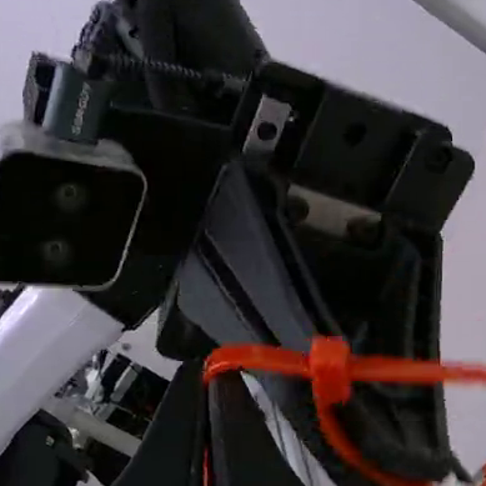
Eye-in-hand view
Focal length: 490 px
(1) In the end effector frame, what up/down move lines me up with the strap located at x=259, y=362? Reply in plain English.
Solution: In the eye-in-hand camera, the up/down gap between the gripper's aim and the strap located at x=259, y=362 is 0.8 centimeters up.
